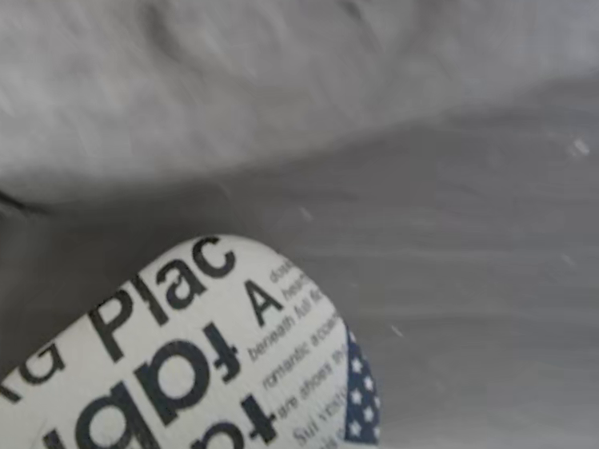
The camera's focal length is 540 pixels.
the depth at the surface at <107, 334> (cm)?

9.4

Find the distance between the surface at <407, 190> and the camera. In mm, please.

151

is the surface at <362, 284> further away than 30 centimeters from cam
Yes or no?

No.

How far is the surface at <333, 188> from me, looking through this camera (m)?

0.143

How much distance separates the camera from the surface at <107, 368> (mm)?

91

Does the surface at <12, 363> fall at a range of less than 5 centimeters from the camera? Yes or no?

No.

